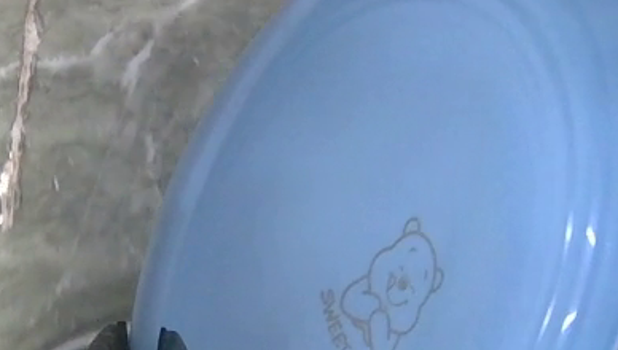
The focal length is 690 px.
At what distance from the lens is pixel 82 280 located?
0.876 feet

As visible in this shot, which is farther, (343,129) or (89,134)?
(89,134)

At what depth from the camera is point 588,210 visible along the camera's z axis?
24.2 centimetres

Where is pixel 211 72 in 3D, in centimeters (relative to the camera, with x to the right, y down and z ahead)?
(-4.1, -4.2, 28.6)

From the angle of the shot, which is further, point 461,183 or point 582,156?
point 582,156

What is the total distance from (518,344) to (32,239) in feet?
0.598

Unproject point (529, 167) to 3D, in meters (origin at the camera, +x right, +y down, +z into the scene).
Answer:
(0.065, -0.001, 0.226)

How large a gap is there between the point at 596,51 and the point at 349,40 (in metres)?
0.087

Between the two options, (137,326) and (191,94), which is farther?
(191,94)

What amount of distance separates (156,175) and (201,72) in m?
0.046

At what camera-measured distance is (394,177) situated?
0.191m

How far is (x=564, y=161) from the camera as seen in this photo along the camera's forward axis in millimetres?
232

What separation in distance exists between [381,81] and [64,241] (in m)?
0.152

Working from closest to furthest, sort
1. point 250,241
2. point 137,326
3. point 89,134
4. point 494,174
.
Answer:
point 137,326, point 250,241, point 494,174, point 89,134

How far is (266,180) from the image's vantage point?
159 millimetres

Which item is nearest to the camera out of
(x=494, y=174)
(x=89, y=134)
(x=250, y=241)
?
(x=250, y=241)

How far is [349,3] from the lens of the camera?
156 mm

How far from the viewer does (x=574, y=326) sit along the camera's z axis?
24.7cm

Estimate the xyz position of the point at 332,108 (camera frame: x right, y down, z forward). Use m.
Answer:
(0.005, -0.015, 0.167)

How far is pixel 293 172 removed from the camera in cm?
16.5

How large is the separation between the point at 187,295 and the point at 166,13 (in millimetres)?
162

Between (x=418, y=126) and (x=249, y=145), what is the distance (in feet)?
0.186

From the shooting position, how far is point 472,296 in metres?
0.227
